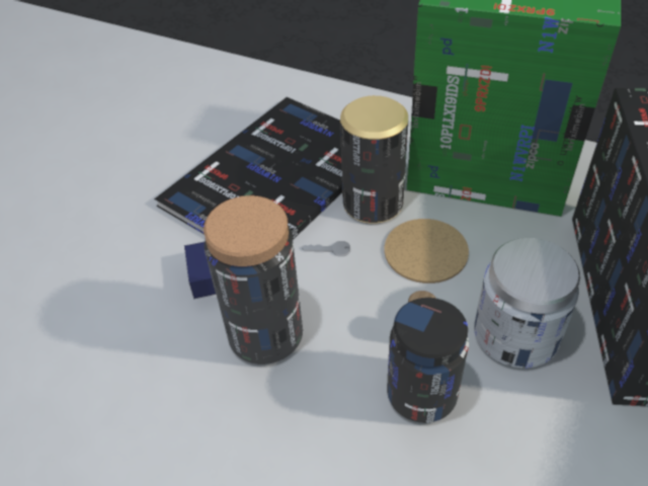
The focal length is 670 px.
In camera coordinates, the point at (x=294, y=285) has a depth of 553 mm.
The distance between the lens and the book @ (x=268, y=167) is 767 mm.
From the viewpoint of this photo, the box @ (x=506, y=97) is 626 mm away.
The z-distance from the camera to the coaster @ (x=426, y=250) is 683 mm.
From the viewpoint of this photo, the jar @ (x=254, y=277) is 510 mm away.
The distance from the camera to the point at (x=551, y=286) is 532 mm.
